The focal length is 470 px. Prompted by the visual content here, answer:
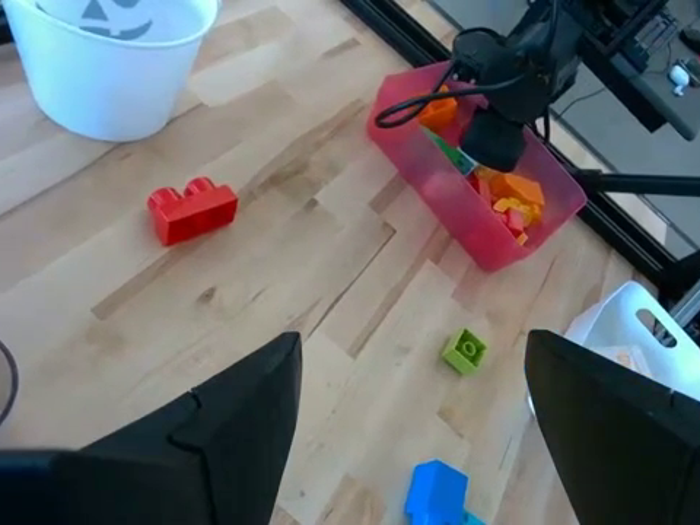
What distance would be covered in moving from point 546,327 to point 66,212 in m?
0.487

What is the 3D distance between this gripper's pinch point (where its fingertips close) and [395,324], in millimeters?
342

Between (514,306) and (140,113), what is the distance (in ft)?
1.378

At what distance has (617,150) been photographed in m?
2.710

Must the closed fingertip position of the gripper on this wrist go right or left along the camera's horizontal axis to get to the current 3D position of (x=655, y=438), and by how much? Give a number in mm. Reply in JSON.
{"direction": "right", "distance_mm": 26}

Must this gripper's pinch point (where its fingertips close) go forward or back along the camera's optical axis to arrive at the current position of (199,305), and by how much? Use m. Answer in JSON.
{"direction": "forward", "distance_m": 0.268}

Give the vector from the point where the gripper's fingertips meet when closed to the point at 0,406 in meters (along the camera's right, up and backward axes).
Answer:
(-0.227, -0.067, -0.185)

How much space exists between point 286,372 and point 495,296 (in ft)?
1.535

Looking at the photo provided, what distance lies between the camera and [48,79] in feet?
1.198

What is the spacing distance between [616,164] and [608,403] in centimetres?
301.7

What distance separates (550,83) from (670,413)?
15.38 inches

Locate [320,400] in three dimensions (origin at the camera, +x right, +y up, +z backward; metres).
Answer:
(-0.023, -0.111, -0.380)

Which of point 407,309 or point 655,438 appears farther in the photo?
point 407,309

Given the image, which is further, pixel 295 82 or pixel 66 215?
pixel 295 82

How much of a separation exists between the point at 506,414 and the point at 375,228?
0.228m

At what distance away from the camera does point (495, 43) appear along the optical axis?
0.472 metres

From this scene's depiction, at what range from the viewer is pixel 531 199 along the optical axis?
0.593 meters

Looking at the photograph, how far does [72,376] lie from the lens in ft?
1.039

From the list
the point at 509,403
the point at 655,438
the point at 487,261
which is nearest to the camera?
the point at 655,438

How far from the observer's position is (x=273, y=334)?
391 mm

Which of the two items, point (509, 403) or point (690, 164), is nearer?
point (509, 403)

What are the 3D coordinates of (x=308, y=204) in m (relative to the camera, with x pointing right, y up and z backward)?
(-0.041, 0.057, -0.474)

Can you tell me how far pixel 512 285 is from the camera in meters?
0.546

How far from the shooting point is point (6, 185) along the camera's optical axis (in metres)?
0.360

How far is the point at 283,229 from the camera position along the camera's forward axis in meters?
0.446

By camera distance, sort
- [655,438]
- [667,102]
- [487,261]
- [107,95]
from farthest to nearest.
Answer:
[667,102], [487,261], [107,95], [655,438]

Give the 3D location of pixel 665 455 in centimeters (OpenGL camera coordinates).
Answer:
(4.3, -2.6, -6.1)
